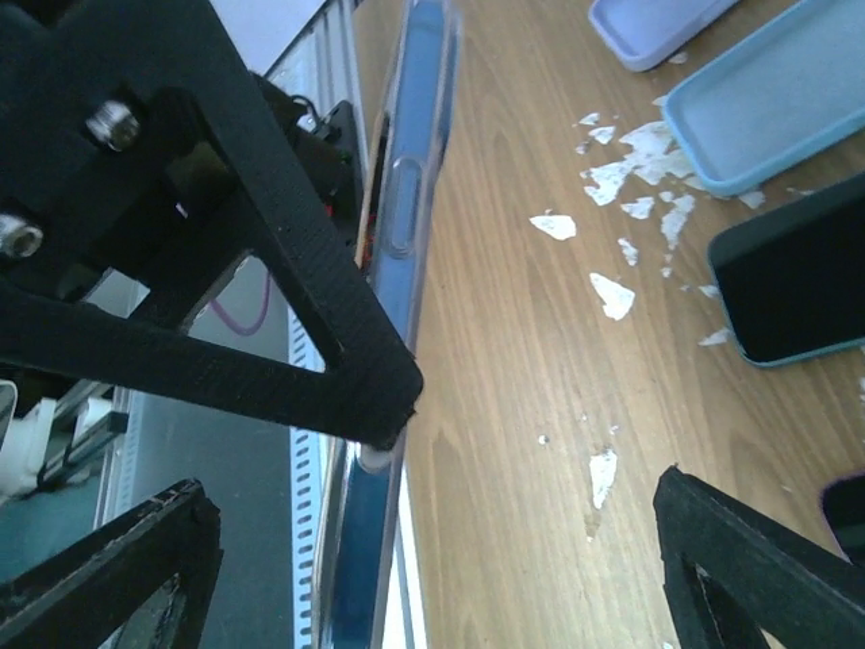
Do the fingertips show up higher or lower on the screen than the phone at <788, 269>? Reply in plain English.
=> In the image, the fingertips appear lower than the phone at <788, 269>.
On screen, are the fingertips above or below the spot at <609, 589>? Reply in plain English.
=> In the picture, the fingertips are above the spot at <609, 589>.
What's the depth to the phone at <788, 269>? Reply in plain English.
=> The phone at <788, 269> sits 23.0 cm from the camera.
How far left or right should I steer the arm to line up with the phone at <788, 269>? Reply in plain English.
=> The lateral move that lines the hand up with the phone at <788, 269> is 15.5 cm right.
